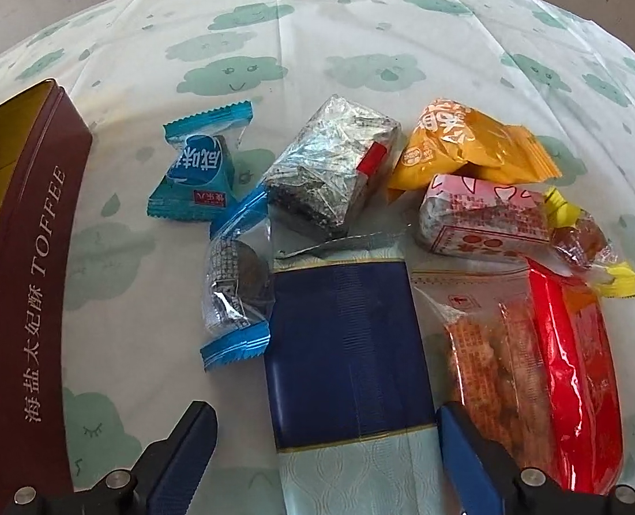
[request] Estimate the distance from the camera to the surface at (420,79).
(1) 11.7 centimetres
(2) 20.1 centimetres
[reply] 2
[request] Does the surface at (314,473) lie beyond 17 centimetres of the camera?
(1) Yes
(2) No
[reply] 2
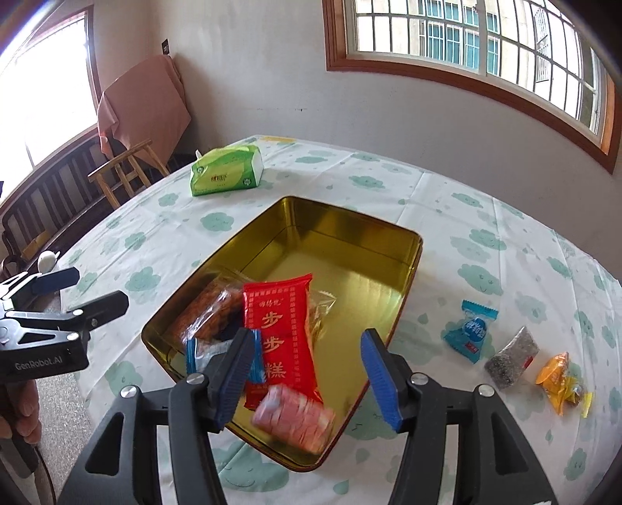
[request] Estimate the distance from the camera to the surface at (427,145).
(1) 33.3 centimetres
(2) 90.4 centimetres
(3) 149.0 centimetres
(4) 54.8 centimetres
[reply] 2
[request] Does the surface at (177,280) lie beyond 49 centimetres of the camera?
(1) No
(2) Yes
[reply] 1
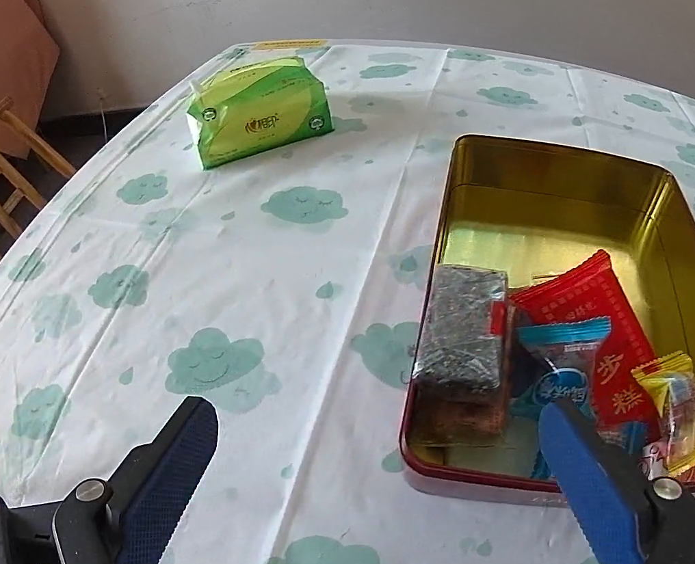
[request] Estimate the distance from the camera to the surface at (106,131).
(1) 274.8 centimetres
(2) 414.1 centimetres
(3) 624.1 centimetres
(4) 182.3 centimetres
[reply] 4
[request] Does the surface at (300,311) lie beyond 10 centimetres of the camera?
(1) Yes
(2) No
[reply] 1
